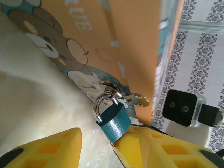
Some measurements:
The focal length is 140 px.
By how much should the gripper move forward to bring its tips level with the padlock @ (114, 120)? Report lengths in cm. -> 1.1
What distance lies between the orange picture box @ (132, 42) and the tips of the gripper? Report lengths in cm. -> 6.7
